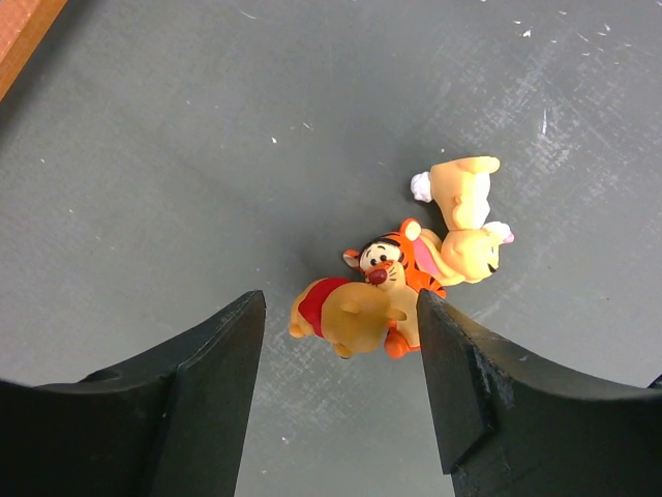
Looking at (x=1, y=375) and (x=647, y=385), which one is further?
(x=1, y=375)

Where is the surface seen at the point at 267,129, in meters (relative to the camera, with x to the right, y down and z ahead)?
(-0.030, -0.053, 0.178)

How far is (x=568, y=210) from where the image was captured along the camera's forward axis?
0.166 m

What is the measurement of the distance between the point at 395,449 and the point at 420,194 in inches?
4.71

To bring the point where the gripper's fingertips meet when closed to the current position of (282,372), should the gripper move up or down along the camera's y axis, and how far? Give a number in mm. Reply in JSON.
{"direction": "down", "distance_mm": 39}

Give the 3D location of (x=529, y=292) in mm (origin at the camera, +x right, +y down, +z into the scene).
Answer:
(82, 19, 172)

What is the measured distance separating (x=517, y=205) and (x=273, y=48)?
0.124 m

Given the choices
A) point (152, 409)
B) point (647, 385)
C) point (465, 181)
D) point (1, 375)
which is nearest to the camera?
point (152, 409)

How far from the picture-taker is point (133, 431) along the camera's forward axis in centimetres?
5.9

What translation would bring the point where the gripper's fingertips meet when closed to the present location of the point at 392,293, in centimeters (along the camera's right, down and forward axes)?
(2.0, -0.2, 0.3)

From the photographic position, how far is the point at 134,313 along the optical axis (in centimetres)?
19.9

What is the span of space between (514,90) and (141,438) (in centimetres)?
17.1

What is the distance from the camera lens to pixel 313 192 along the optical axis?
0.588 ft

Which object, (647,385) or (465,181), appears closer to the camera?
(465,181)

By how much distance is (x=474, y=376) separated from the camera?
84mm

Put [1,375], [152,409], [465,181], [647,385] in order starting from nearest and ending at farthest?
[152,409], [465,181], [647,385], [1,375]

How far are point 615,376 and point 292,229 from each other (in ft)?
0.505

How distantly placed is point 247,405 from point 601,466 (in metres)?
0.100

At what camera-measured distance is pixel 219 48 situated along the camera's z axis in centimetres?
17.7

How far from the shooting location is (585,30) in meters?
0.156

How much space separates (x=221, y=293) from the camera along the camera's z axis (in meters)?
0.191

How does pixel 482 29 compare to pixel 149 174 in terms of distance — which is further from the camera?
pixel 149 174

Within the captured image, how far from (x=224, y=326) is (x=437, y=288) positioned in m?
0.087

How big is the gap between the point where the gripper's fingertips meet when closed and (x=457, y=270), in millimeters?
48

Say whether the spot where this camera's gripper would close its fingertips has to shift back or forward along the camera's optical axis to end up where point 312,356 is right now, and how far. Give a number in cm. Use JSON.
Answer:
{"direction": "forward", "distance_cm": 4.0}

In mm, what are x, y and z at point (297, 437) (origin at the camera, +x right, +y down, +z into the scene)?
(-19, 91, 196)

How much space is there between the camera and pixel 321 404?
19.2cm
